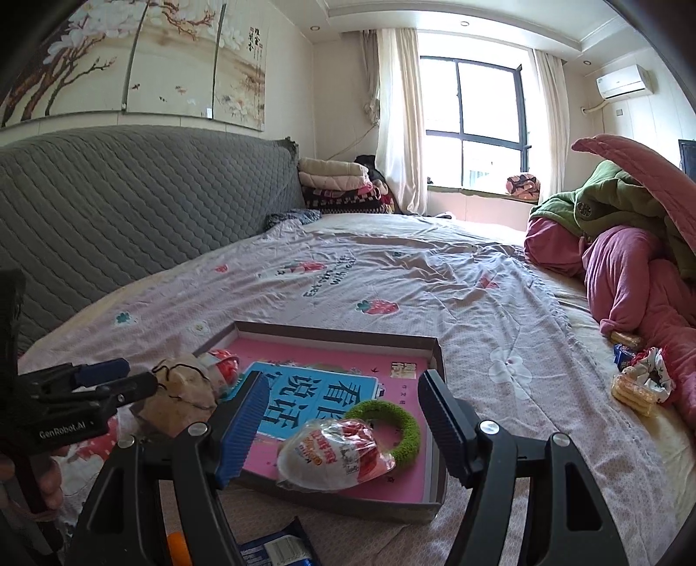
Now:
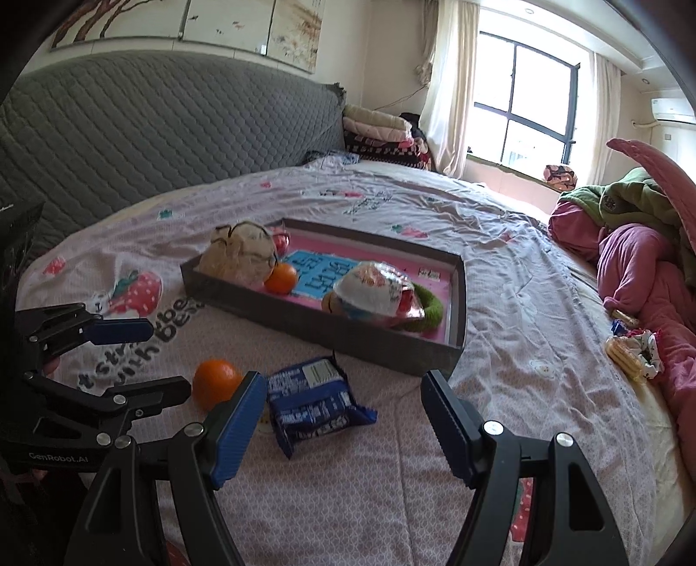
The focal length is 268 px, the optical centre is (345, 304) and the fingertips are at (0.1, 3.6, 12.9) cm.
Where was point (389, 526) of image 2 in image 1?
out of view
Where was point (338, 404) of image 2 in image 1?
out of view
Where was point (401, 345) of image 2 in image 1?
[371, 507]
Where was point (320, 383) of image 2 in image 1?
[285, 564]
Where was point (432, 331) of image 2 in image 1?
[408, 469]
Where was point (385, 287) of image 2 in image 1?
[337, 462]
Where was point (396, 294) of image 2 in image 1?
[353, 465]
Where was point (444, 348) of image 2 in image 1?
[421, 506]
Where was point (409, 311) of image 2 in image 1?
[374, 469]
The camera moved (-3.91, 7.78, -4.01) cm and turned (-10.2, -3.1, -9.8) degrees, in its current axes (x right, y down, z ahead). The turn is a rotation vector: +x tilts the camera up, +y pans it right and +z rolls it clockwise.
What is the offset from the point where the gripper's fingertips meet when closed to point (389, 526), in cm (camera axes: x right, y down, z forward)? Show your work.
In image 1: out of view, so can't triangulate
Estimated depth: about 11.1 cm
Right of the camera: about 2.5 cm
Down from the camera: about 12.5 cm
Offset = (right, down, depth) - fingertips = (2.5, 12.5, 11.1) - (0.1, 3.6, 12.9) = (2.4, 8.9, -1.8) cm
Would closing now pinch that exact spot? no
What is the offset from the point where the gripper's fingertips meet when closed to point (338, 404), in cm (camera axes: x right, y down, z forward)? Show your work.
In image 1: out of view, so can't triangulate
Estimated depth: about 15.6 cm
Right of the camera: about -0.4 cm
Down from the camera: about 6.1 cm
Offset = (right, down, depth) - fingertips = (-0.4, 6.1, 15.6) - (0.1, 3.6, 12.9) = (-0.5, 2.5, 2.7) cm
Would closing now pinch that exact spot? no
